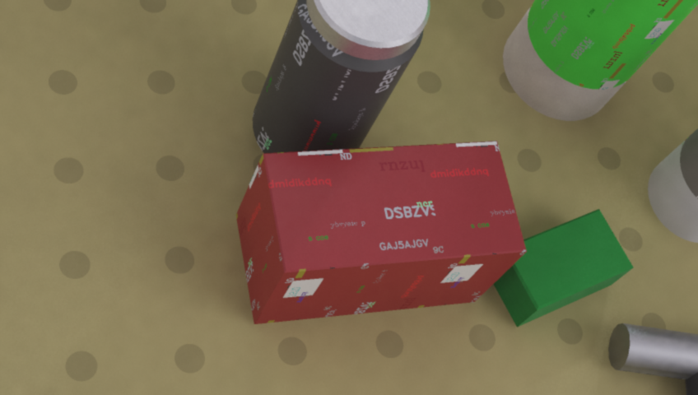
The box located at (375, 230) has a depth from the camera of 589 millimeters.
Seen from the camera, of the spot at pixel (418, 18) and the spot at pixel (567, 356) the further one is the spot at pixel (567, 356).
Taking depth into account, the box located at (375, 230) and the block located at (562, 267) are 132 millimeters apart.
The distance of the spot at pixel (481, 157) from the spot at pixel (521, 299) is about 90 millimeters.
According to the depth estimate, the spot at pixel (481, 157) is 624 millimeters from the camera.
